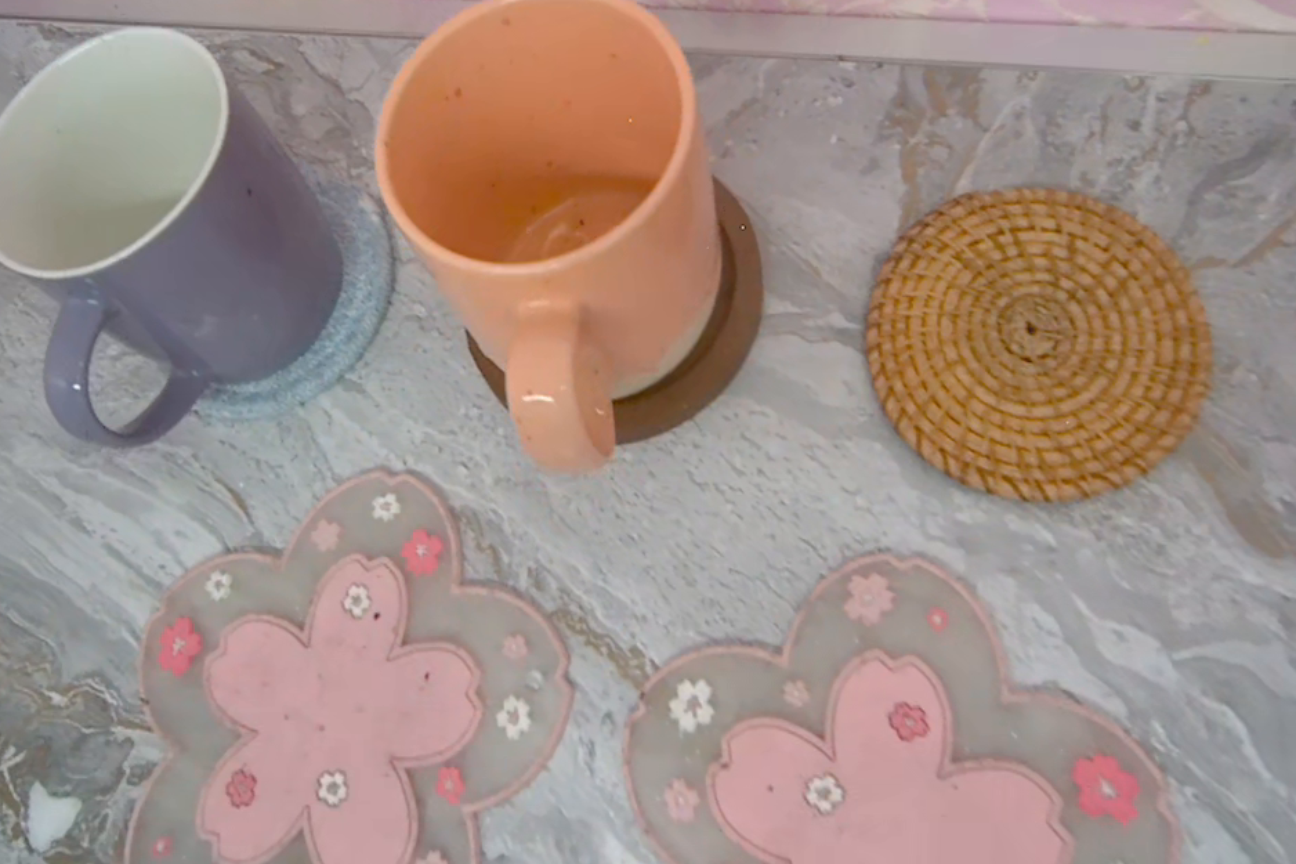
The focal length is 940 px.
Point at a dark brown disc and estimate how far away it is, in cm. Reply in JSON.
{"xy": [738, 303], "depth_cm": 32.7}
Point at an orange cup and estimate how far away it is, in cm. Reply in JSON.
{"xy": [558, 203], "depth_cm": 34.1}
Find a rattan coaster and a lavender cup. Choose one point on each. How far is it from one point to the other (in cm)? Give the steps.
Rattan coaster: at (1039, 342), depth ≈ 30.8 cm
Lavender cup: at (199, 261), depth ≈ 29.0 cm
Offset across the image ≈ 26.9 cm
Depth offset = 30.8 - 29.0 = 1.8 cm
Total distance = √(offset across the image² + depth offset²) = √(26.9² + 1.8²) = 27.0 cm
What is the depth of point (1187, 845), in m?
0.26
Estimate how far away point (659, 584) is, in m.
0.31
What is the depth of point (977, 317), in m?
0.31
